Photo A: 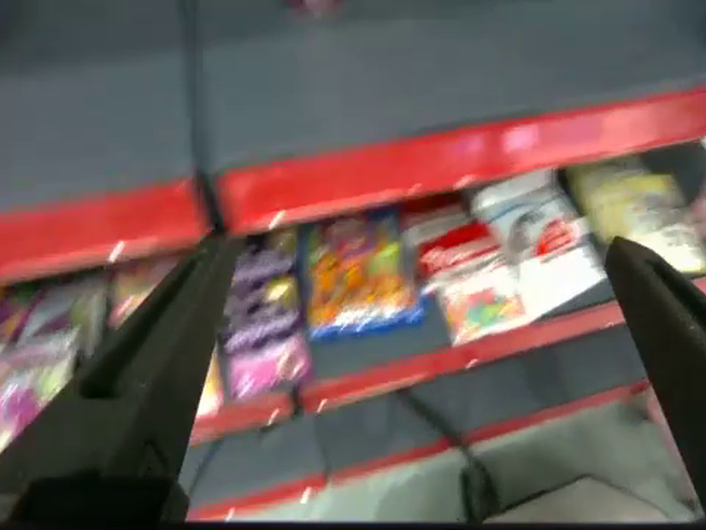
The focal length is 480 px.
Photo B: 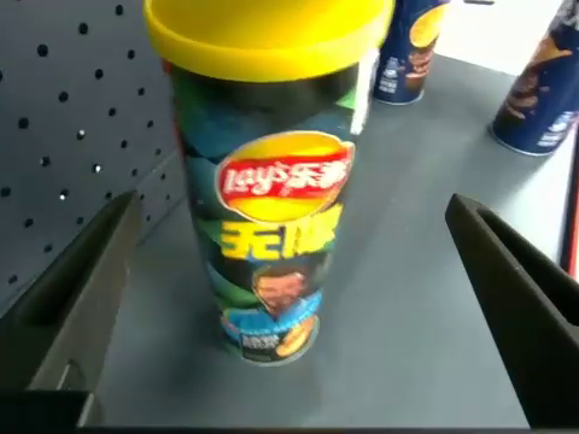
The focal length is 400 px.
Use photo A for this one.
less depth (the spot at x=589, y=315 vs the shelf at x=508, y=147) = The shelf at x=508, y=147.
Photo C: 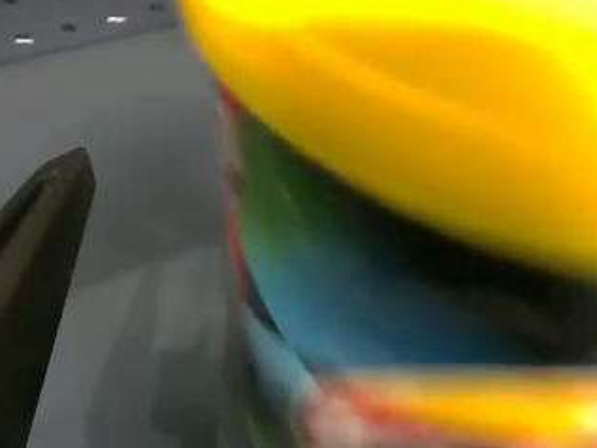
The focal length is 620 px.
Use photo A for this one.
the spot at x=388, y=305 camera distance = 65 centimetres.
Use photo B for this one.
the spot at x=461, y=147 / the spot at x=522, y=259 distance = 31 centimetres.
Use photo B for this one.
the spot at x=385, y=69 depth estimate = 41 centimetres.
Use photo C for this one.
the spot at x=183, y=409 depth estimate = 22 centimetres.
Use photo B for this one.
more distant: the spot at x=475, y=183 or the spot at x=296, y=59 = The spot at x=475, y=183.
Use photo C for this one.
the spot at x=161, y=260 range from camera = 26 centimetres.
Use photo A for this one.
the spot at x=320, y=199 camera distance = 32 centimetres.
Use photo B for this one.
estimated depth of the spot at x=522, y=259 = 10 centimetres.
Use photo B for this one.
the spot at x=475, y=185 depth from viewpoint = 35 centimetres.
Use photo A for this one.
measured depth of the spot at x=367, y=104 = 34 centimetres.
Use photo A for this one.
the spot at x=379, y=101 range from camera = 34 centimetres.
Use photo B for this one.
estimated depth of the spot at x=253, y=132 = 11 centimetres.
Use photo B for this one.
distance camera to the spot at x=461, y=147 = 39 centimetres.
